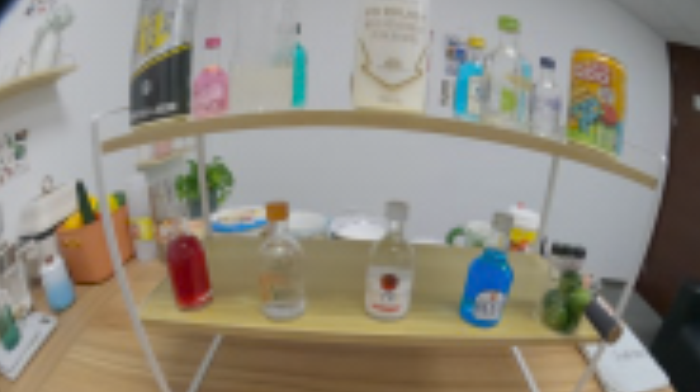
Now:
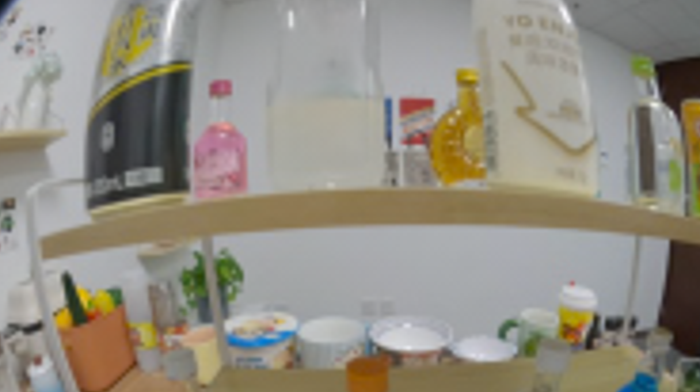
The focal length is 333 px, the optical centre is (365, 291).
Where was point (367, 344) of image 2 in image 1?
[328, 234]
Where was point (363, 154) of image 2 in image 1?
[276, 94]
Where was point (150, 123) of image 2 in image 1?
[169, 80]
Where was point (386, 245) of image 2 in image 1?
[372, 158]
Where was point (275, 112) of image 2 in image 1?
[233, 76]
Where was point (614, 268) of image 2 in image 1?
[597, 211]
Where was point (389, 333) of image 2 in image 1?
[349, 227]
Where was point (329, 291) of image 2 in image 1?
[315, 198]
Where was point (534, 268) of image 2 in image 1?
[516, 196]
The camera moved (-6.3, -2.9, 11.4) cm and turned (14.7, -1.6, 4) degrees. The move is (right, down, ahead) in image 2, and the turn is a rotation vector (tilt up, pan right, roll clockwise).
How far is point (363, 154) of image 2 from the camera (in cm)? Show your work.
In image 1: (276, 94)
Lens distortion: too large to triangulate
Depth by eye ≈ 11.1 cm
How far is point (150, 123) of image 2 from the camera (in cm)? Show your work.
In image 1: (169, 80)
Lens distortion: too large to triangulate
Depth by eye ≈ 10.0 cm
